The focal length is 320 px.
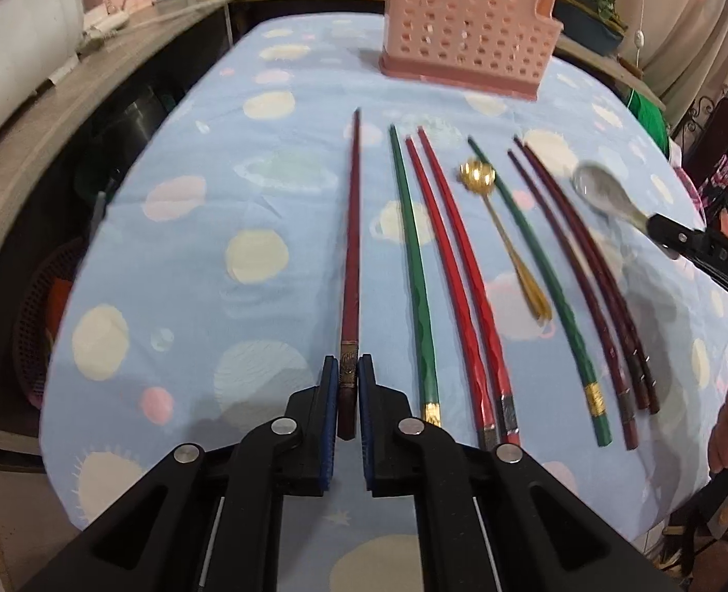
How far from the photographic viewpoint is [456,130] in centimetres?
23.2

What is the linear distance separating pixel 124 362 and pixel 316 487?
137 mm

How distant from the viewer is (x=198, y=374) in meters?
0.14

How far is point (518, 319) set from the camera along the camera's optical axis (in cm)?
16.3

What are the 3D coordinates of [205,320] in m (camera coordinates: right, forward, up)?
(-0.081, 0.149, -0.013)

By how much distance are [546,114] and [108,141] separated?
2.002ft

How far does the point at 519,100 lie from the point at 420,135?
0.16 metres

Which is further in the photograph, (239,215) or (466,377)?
(239,215)

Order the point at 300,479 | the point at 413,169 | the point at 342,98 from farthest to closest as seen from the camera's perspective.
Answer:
the point at 342,98 → the point at 413,169 → the point at 300,479

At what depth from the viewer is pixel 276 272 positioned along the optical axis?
0.538 ft

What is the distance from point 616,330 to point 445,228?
14.0 cm

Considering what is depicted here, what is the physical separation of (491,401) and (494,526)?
0.10 meters

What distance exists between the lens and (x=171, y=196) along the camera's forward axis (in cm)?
18.2

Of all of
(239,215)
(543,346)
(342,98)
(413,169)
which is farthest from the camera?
(342,98)

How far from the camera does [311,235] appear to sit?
6.92 inches

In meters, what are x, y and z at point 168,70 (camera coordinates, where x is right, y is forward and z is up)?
(-0.353, 0.390, 0.410)

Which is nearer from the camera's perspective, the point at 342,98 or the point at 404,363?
the point at 404,363

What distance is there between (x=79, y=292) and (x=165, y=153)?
0.13 meters

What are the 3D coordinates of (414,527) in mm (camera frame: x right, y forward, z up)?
(24, 115, -105)

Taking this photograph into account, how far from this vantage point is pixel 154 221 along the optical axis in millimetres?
172

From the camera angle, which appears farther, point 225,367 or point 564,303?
point 564,303

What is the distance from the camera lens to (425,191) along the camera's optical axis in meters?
0.20

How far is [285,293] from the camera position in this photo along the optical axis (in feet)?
0.52
